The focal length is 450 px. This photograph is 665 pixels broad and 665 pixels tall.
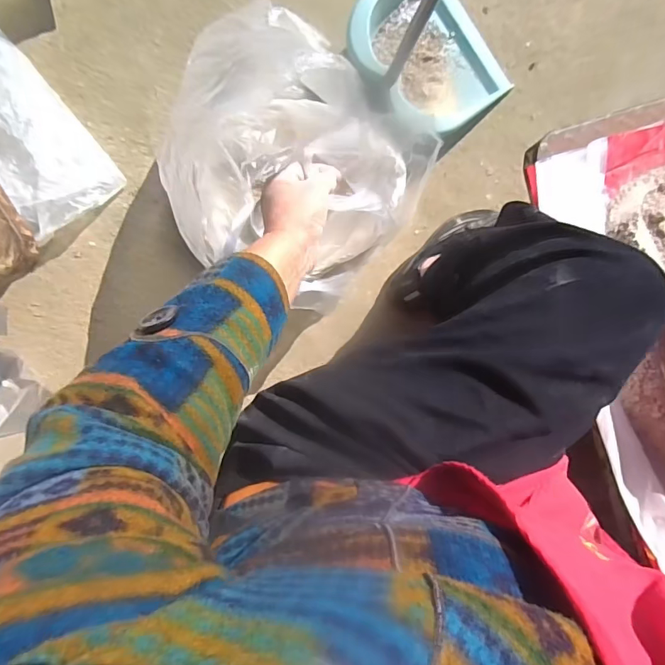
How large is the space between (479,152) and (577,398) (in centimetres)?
63.1

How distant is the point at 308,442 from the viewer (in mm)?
378

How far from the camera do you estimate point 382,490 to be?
0.290 meters

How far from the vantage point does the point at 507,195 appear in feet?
2.808

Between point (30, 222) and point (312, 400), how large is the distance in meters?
0.625

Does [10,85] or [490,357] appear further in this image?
[10,85]

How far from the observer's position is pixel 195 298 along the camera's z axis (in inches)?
13.22

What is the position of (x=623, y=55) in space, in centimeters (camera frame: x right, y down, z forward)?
(54.7, -51.6, 85.5)

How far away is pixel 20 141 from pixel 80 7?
24.2 cm

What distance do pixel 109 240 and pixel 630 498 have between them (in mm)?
920

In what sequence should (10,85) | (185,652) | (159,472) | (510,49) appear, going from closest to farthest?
(185,652) < (159,472) < (10,85) < (510,49)

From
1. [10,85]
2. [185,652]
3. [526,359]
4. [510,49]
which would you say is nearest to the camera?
[185,652]

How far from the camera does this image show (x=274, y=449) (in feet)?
1.199

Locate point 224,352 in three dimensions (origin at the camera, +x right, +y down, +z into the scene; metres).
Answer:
(-0.077, 0.016, 0.320)

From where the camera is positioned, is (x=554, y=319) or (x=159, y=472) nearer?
(x=159, y=472)

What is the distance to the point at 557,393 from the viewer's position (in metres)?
0.341

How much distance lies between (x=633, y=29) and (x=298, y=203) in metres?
0.872

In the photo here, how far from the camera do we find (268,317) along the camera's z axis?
364mm

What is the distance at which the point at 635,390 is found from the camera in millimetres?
629

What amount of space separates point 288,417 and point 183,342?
0.141 m

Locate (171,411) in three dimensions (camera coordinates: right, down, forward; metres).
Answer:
(-0.101, 0.051, 0.283)

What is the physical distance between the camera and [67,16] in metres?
0.760
